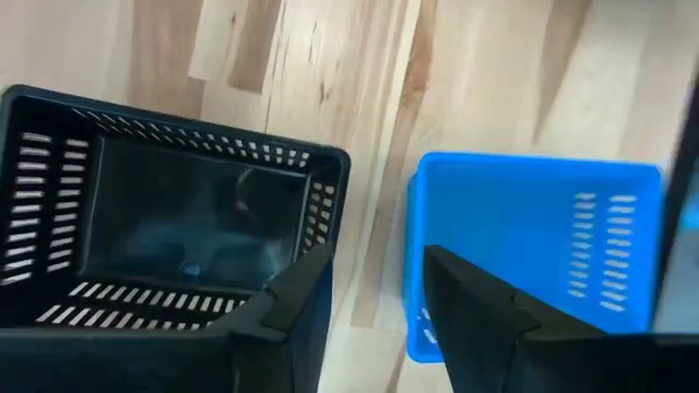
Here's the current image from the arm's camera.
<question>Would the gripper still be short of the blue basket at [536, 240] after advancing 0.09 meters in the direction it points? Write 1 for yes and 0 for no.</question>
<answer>1</answer>
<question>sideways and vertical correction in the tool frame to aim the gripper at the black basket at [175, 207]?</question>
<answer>Left: 0.121 meters, then down: 0.024 meters</answer>
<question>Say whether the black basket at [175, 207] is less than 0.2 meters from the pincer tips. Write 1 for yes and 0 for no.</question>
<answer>1</answer>
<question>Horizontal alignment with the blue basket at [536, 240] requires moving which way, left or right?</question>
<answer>Right</answer>
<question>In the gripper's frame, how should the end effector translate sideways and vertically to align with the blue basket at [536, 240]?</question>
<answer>Right: 0.127 meters, then down: 0.063 meters</answer>
